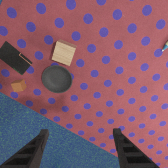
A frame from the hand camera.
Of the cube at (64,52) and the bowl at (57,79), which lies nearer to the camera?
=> Closer: the cube
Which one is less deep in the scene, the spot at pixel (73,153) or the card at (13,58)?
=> The nearer one is the card at (13,58).
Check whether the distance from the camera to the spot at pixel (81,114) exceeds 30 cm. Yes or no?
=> Yes.
